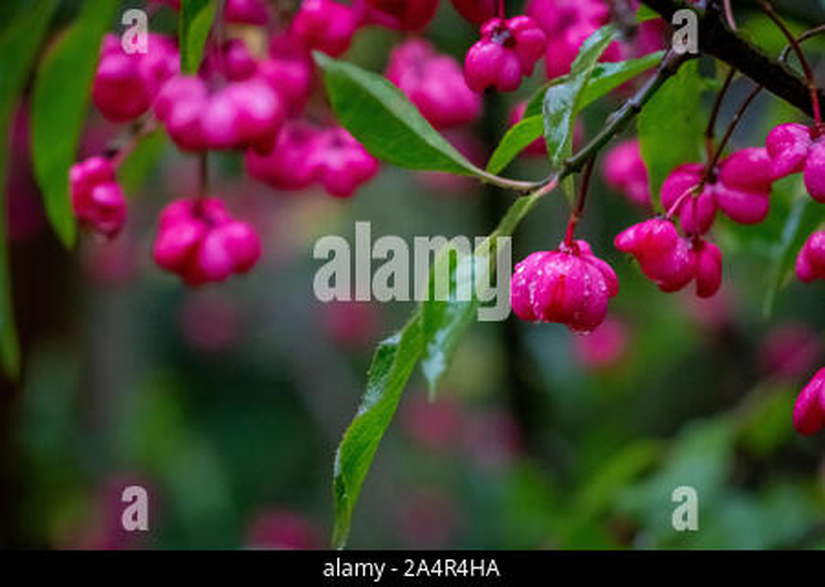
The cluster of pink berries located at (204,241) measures 1.4 cm across.
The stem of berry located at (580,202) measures 0.1 cm across.
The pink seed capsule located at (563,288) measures 1.3 cm across.
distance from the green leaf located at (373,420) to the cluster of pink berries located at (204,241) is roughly 6.6 cm
